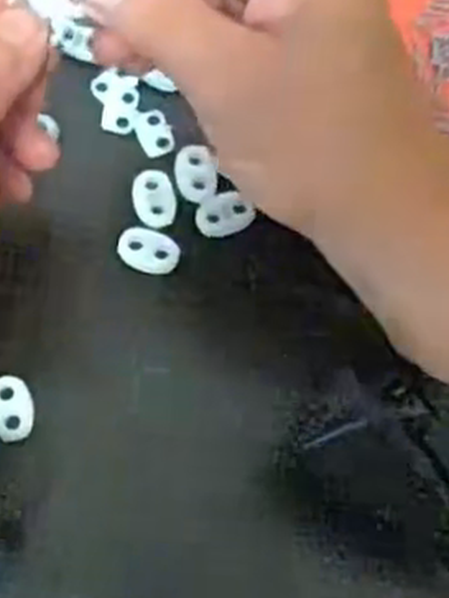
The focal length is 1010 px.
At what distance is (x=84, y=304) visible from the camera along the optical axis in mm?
362

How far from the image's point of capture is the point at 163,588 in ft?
1.098

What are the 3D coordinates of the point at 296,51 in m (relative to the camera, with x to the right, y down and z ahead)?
(0.019, -0.065, 0.265)

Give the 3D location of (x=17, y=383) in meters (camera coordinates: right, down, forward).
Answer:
(-0.073, 0.030, 0.350)

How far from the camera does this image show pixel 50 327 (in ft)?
1.175

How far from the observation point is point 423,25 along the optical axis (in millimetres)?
402

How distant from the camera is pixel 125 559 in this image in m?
0.338

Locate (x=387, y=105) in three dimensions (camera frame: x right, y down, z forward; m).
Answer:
(0.043, -0.052, 0.271)

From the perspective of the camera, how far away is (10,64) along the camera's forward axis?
0.878 feet

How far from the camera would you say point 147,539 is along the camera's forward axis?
1.116 feet

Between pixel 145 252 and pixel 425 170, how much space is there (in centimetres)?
12.5

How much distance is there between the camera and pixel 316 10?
26.2 cm

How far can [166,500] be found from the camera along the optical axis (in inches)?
13.48
